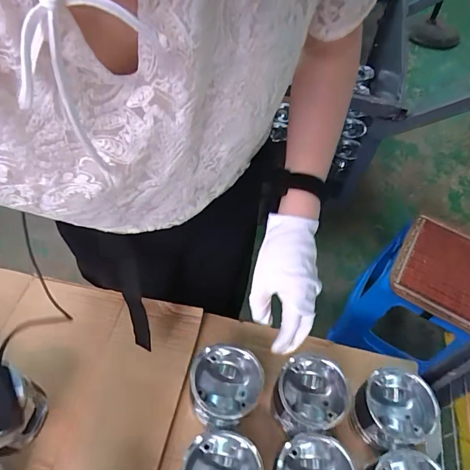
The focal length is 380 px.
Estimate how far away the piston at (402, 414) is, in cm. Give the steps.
Edge pixels: (353, 408), (439, 408)
True size ≈ 13.9 cm
Apparent size = 439 - 353 = 86 px
Depth = focal length * true size / apparent size = 380 * 13.9 / 86 = 61.4 cm
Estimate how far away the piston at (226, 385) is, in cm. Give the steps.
Edge pixels: (226, 344), (226, 428)
True size ≈ 13.8 cm
Apparent size = 428 - 344 = 84 px
Depth = focal length * true size / apparent size = 380 * 13.8 / 84 = 62.4 cm
